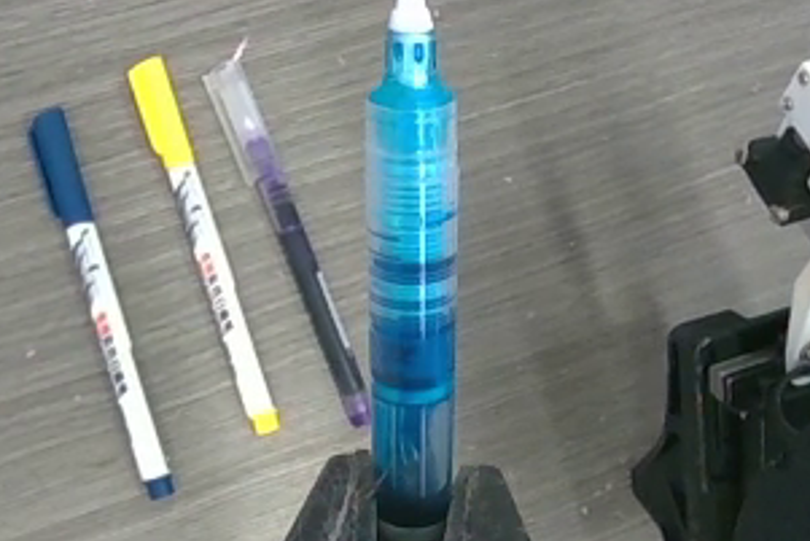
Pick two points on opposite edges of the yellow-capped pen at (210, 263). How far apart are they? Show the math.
Actual span ≈ 13.7 cm
Endpoints: (143, 63), (266, 431)
Span in pixels = √((266 − 143)² + (431 − 63)²) = 388 px
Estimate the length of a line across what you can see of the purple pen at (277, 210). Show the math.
Actual span ≈ 14.0 cm
Endpoints: (219, 65), (362, 422)
Span in pixels = √((362 − 219)² + (422 − 65)²) = 385 px
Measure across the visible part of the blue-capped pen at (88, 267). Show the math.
Actual span ≈ 13.9 cm
Endpoints: (43, 113), (155, 495)
Span in pixels = √((155 − 43)² + (495 − 113)²) = 398 px
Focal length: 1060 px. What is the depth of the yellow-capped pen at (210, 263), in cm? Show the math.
Depth = focal length × actual span / span in pixels = 1060 × 13.7 / 388 = 37.4 cm
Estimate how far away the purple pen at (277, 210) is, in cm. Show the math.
Depth = focal length × actual span / span in pixels = 1060 × 14.0 / 385 = 38.5 cm
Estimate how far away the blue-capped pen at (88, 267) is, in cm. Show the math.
Depth = focal length × actual span / span in pixels = 1060 × 13.9 / 398 = 37.0 cm
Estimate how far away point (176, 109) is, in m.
0.38
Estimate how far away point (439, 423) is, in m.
0.12
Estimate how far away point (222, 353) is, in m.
0.38
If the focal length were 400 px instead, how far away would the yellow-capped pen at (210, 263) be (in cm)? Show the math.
Depth = focal length × actual span / span in pixels = 400 × 13.7 / 388 = 14.1 cm
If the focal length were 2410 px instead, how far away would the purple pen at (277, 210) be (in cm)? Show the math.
Depth = focal length × actual span / span in pixels = 2410 × 14.0 / 385 = 87.6 cm
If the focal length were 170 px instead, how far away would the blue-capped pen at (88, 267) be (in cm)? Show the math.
Depth = focal length × actual span / span in pixels = 170 × 13.9 / 398 = 5.9 cm
